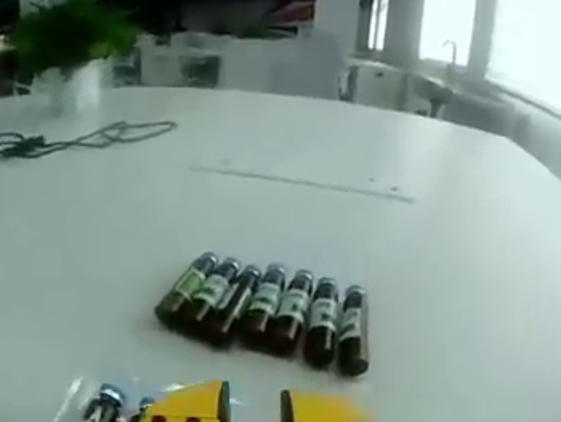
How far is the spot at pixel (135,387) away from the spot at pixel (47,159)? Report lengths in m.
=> Close to 0.449m.
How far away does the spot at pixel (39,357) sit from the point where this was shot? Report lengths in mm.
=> That's 165mm.
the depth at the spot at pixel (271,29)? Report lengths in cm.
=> It's about 397.1cm away.
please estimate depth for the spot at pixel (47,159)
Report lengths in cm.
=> It's about 45.0cm away.
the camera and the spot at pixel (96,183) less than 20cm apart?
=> No
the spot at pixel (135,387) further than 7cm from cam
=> Yes
